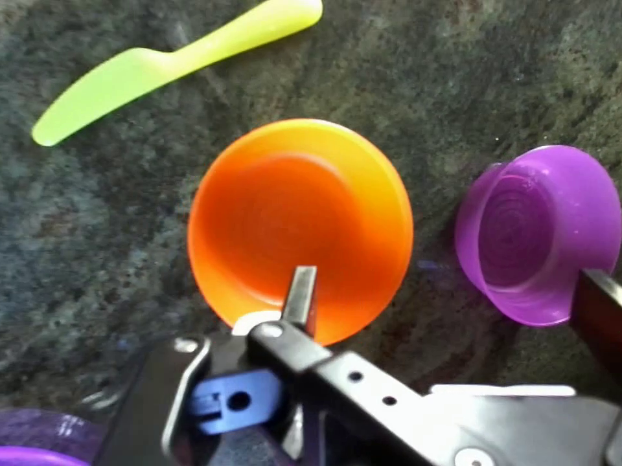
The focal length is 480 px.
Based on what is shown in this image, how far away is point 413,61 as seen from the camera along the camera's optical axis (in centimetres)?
30.7

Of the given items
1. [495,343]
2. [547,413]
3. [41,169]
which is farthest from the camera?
[495,343]

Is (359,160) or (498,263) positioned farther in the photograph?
(498,263)

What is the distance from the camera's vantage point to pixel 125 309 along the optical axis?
28.2 centimetres

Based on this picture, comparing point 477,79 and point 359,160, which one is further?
point 477,79

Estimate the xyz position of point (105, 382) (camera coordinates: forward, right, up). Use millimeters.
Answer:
(285, -117, -86)

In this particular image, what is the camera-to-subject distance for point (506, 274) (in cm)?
34.6

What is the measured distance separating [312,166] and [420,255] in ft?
0.341

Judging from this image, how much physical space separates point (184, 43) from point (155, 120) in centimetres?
4.6

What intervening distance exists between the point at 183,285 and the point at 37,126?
0.111 m

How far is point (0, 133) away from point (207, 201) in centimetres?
11.1

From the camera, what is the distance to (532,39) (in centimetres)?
32.7

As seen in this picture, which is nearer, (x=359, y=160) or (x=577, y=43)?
(x=359, y=160)

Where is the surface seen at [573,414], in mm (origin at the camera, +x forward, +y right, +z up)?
(85, 49, -34)

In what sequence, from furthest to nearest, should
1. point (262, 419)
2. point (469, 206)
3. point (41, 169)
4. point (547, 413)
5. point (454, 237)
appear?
point (454, 237)
point (469, 206)
point (41, 169)
point (262, 419)
point (547, 413)

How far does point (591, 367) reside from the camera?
382mm

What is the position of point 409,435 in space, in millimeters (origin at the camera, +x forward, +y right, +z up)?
(72, 15, -31)

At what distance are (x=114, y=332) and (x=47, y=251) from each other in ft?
0.187

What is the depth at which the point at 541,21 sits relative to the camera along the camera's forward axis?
1.075 ft

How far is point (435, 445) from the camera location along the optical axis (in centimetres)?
6.9

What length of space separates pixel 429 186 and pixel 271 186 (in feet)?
0.370

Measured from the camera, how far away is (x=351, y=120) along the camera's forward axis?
302 mm

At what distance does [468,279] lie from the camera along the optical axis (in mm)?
338
